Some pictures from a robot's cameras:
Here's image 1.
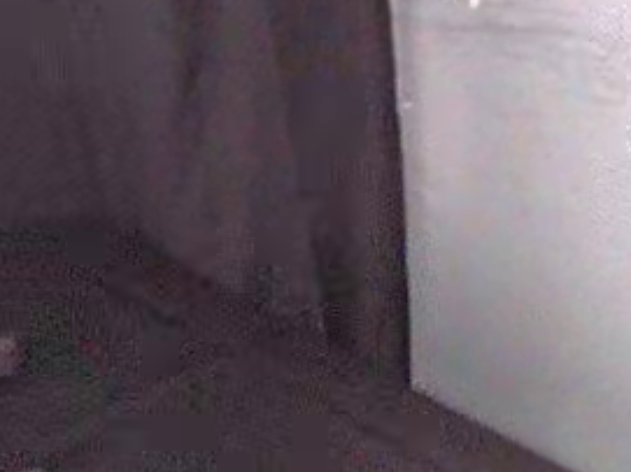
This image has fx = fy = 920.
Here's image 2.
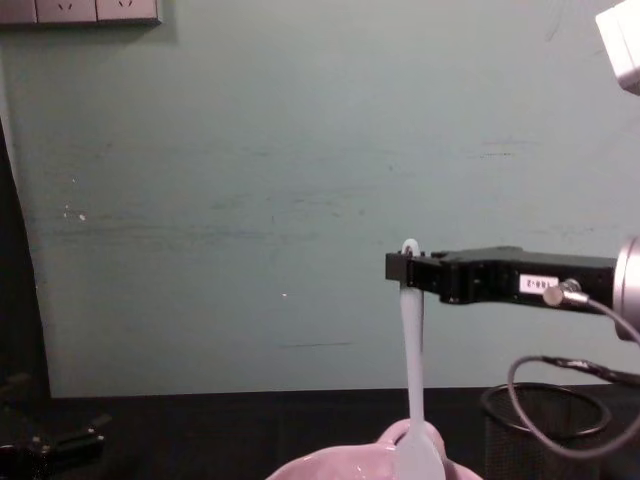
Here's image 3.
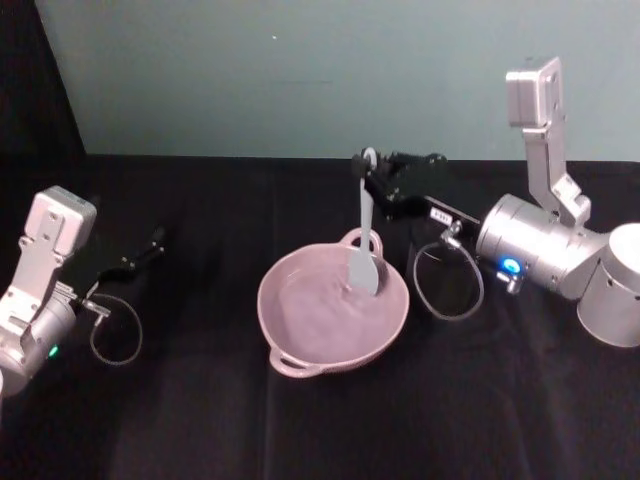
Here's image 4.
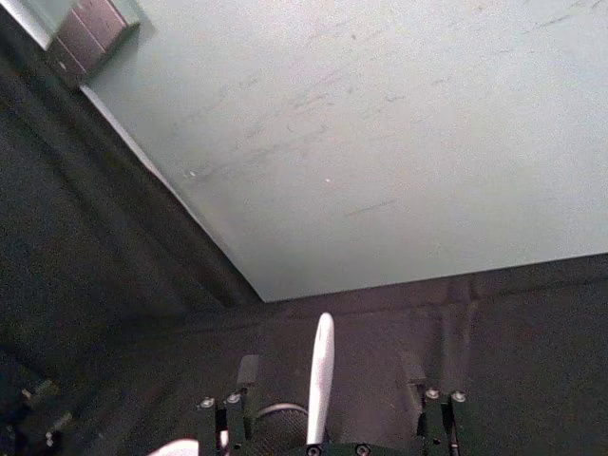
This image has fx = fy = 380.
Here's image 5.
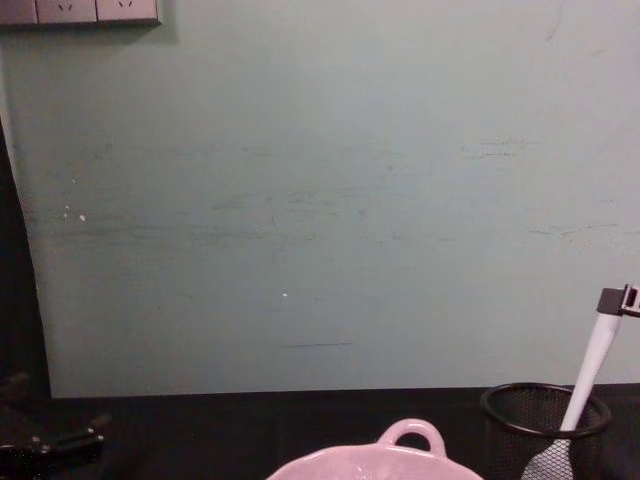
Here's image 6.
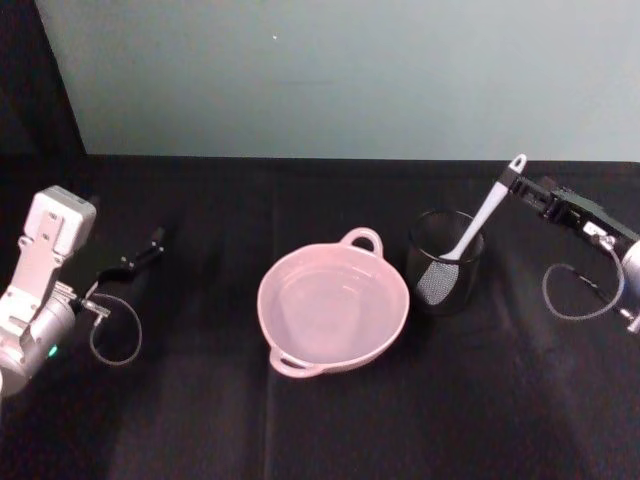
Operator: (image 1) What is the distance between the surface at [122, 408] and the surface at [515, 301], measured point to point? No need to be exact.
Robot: Roughly 451 millimeters
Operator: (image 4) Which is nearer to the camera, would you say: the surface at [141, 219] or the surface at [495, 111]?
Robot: The surface at [495, 111]
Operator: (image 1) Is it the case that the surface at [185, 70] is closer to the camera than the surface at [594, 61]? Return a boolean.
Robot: False
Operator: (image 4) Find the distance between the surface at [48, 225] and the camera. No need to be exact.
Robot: Roughly 840 millimeters
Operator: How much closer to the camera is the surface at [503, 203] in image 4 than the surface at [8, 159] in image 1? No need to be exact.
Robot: 184 millimeters
